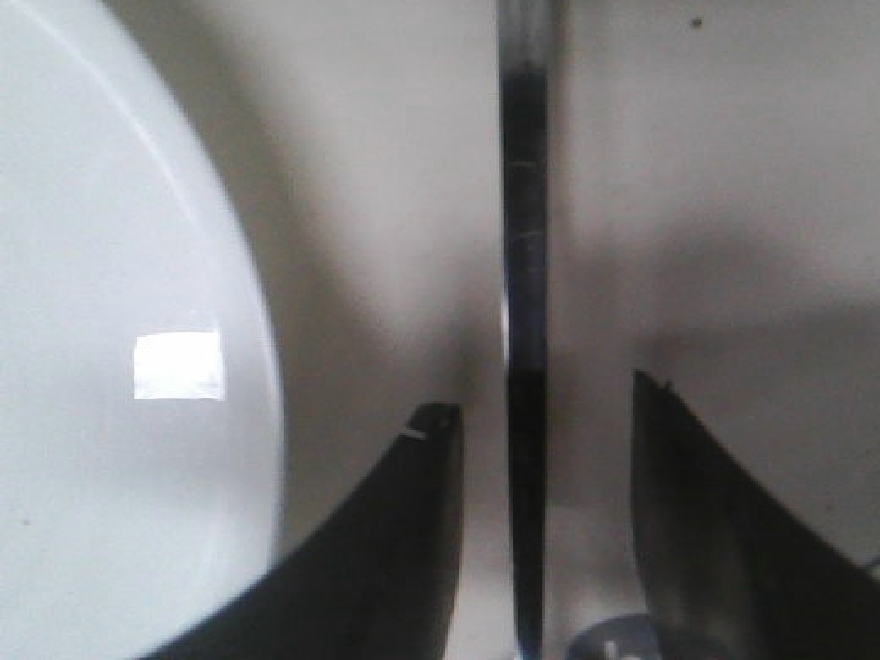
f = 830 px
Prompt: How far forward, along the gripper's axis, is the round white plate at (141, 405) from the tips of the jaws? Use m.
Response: 0.016 metres

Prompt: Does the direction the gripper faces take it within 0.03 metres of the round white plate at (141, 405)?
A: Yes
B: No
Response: B

